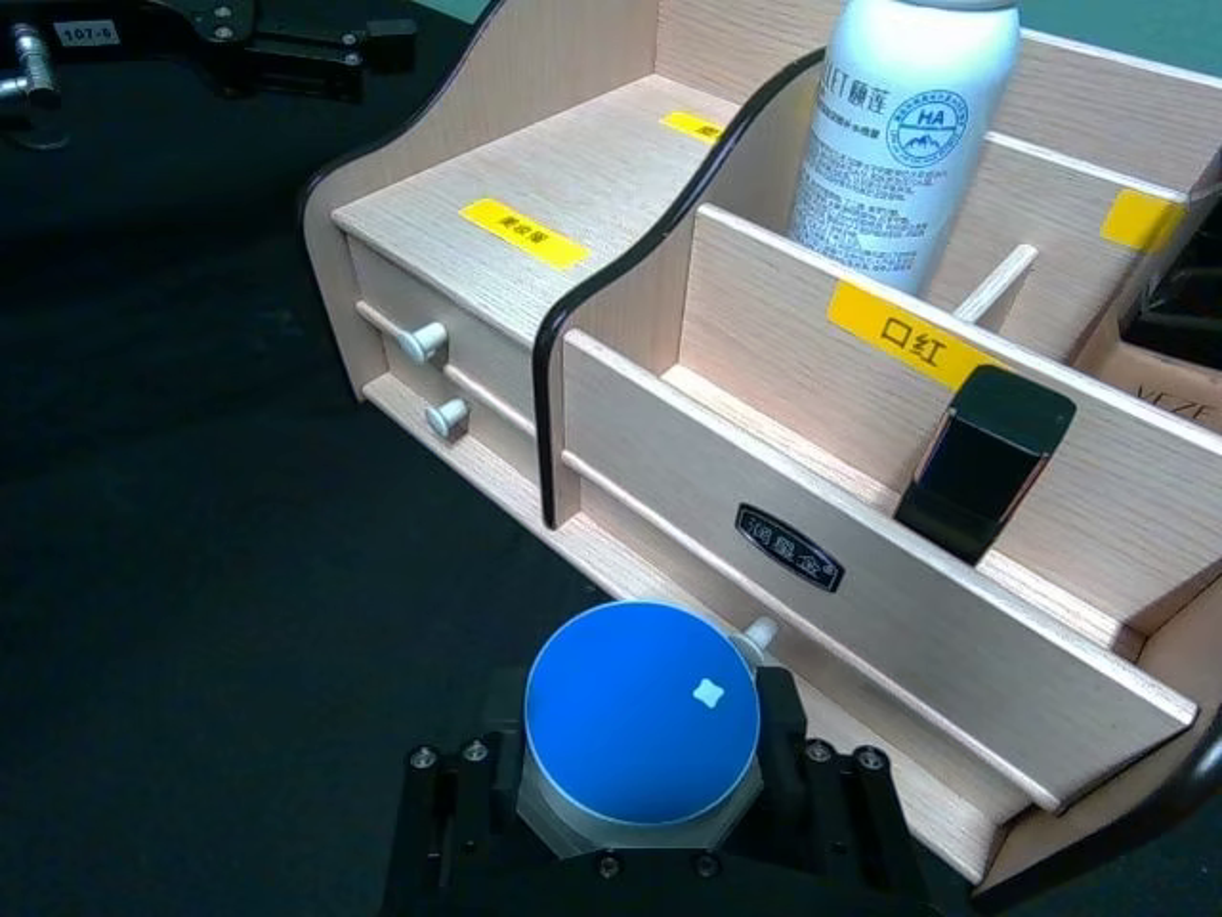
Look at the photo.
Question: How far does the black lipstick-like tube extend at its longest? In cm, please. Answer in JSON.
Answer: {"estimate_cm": 3.8}

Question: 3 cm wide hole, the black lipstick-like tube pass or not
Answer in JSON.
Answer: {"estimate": true}

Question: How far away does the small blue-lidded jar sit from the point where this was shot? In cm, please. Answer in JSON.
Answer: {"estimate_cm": 16.2}

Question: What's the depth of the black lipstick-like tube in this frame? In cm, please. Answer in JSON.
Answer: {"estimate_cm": 14.0}

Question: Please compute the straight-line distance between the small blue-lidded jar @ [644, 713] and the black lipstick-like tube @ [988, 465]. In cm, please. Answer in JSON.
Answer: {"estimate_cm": 8.6}

